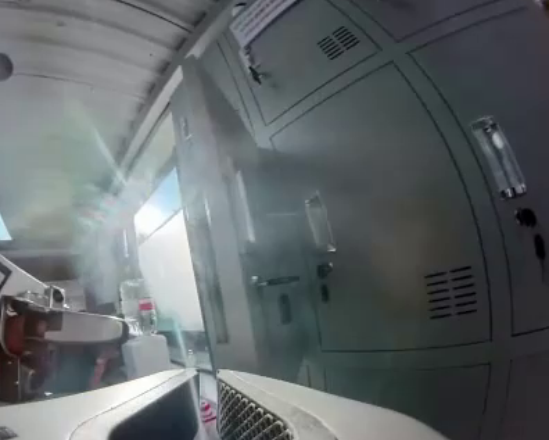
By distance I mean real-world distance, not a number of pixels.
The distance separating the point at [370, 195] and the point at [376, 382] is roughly twenty-nine centimetres.
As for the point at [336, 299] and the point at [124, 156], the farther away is the point at [124, 156].
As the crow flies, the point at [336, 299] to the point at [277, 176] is twenty-five centimetres.
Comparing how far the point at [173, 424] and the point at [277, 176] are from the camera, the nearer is the point at [173, 424].
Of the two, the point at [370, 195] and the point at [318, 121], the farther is the point at [318, 121].
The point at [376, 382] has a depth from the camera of twenty-seven centimetres.
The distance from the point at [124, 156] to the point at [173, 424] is two hundred fifty-seven centimetres.
